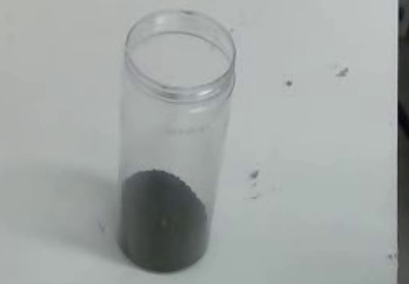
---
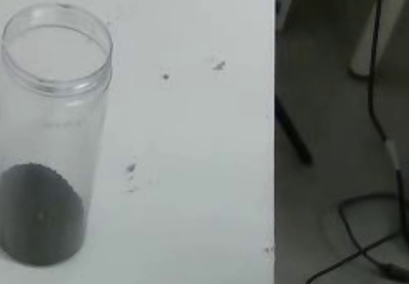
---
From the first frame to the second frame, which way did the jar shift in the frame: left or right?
Left.
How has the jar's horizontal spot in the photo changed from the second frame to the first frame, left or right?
Right.
